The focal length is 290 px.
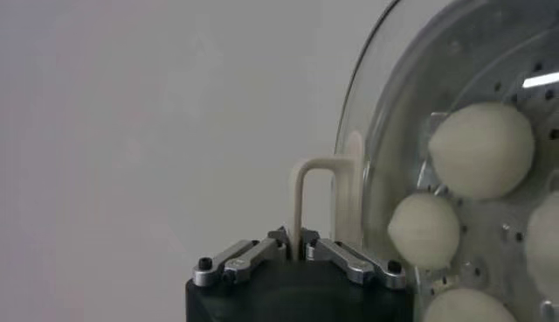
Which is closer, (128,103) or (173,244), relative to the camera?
(128,103)

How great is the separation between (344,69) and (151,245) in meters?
0.448

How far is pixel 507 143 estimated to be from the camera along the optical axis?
21.8 centimetres

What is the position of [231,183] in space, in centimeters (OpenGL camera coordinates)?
(-8.5, -3.6, -49.1)

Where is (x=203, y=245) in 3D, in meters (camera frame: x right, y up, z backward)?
(-0.139, -0.148, -0.512)

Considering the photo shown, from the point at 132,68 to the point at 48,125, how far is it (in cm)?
16.6

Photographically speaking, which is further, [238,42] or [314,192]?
[314,192]

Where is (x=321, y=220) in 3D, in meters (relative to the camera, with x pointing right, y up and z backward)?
(0.074, -0.103, -0.517)

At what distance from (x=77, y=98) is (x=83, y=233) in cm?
22.6

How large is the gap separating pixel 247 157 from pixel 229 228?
13.3 centimetres

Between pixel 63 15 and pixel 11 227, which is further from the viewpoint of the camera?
pixel 11 227

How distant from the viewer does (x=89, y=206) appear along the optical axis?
1.585 ft

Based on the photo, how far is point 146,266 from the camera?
50.9cm

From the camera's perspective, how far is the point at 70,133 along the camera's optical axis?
46.4 cm

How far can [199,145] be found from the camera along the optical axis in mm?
476

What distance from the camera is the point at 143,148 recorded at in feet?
1.560

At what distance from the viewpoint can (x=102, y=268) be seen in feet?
1.637

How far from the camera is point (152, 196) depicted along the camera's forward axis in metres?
0.492

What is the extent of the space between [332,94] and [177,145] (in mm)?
270

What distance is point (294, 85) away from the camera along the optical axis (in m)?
0.463

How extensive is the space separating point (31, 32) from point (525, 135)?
2.080ft
